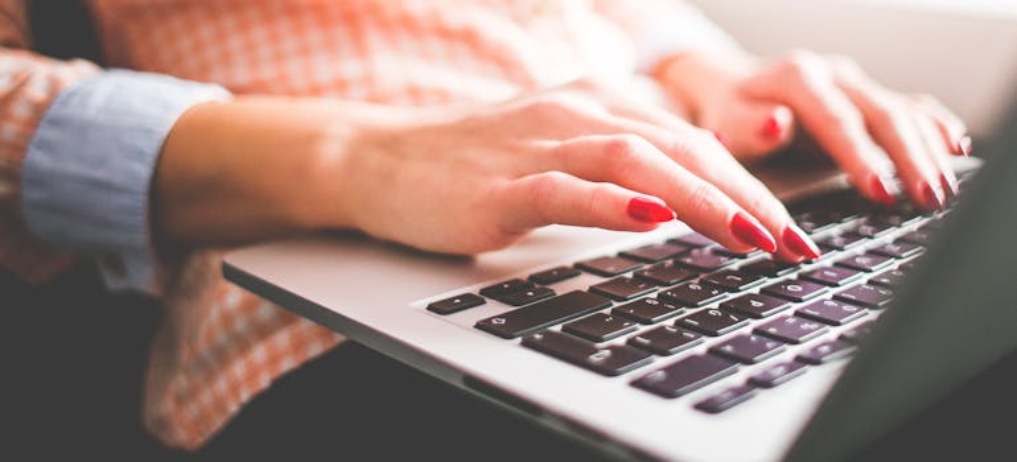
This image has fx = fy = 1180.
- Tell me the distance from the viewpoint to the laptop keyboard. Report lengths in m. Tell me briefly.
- Somewhere near 0.432 m.
